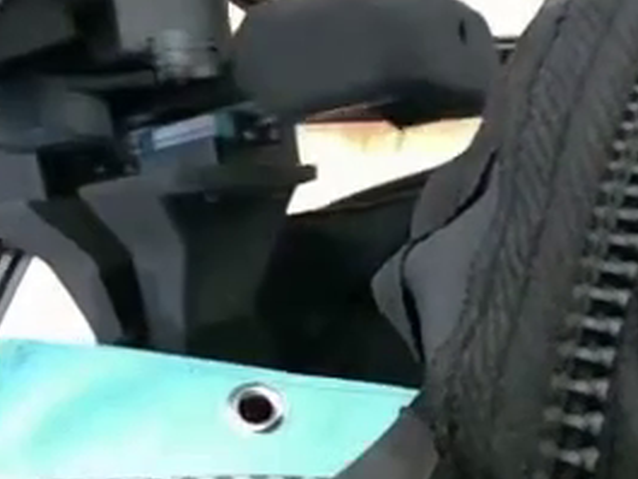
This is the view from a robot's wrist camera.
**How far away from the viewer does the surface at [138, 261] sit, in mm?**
It's about 181 mm away.

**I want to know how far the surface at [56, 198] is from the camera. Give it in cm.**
The camera is 18.5 cm from the surface at [56, 198].

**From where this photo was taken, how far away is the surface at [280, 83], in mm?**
Looks like 173 mm.

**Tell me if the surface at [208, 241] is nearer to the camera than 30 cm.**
yep

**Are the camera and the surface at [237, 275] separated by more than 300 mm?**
nope

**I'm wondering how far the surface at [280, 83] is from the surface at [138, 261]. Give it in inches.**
The distance is about 2.0 in.

